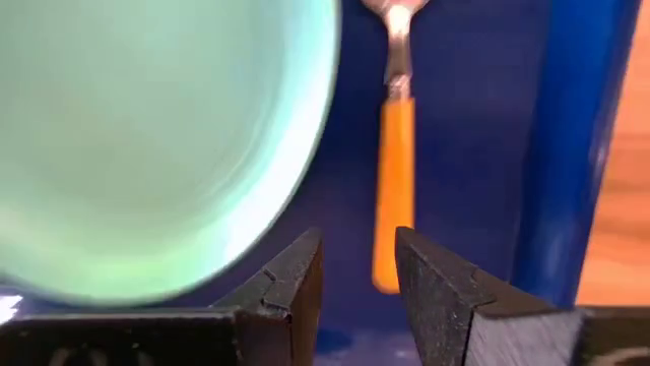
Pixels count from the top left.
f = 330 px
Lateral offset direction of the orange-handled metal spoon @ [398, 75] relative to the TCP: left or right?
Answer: Right.
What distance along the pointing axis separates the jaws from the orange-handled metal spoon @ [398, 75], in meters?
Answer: 0.065m.
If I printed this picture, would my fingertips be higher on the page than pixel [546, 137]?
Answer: No.
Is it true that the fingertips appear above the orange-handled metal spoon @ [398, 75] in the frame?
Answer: No.
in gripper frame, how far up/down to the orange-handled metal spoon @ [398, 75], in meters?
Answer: Up by 0.049m.
